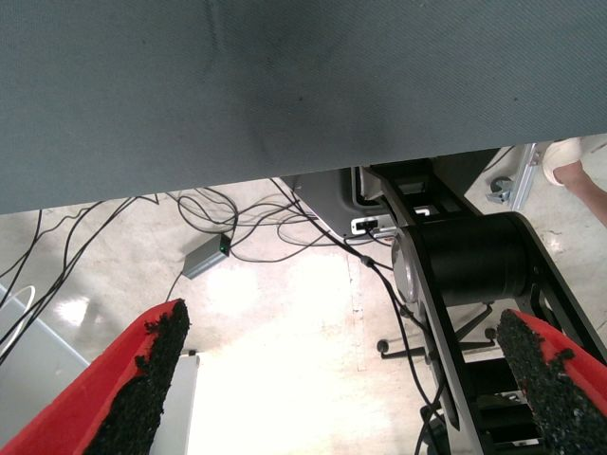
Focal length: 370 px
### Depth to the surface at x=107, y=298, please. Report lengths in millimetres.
About 1560 mm.

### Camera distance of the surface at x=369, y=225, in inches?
38.5 in, roughly.

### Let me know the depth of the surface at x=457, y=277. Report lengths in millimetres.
I'd say 473 mm.

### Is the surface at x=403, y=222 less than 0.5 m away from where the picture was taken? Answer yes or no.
No.

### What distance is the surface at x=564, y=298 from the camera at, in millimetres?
413 mm.

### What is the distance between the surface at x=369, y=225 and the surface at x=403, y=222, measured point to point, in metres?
0.357 m

